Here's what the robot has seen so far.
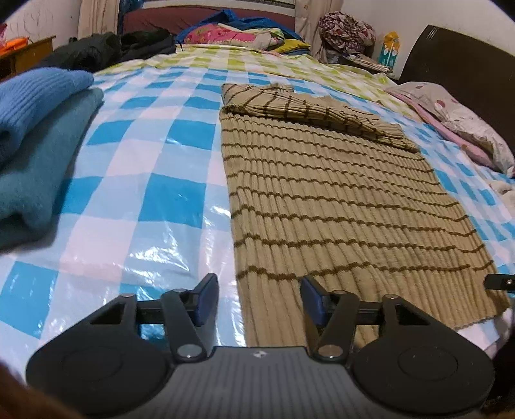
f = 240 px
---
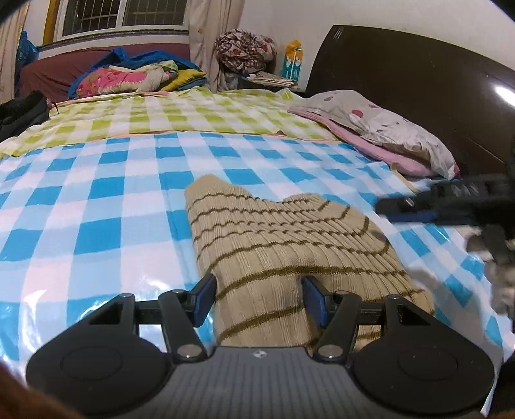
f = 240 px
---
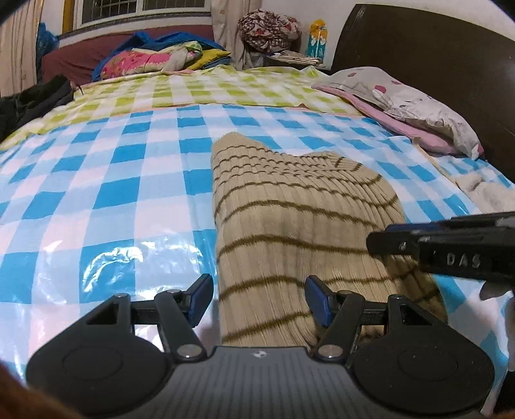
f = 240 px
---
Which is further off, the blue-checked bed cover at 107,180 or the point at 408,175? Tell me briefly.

That's the point at 408,175.

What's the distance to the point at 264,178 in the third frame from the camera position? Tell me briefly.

The depth is 194 millimeters.

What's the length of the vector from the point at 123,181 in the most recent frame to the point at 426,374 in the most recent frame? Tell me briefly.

My estimate is 325 millimeters.

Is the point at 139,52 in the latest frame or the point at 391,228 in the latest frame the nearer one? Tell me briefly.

The point at 391,228 in the latest frame is closer to the camera.

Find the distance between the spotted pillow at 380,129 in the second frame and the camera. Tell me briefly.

About 689 millimeters.

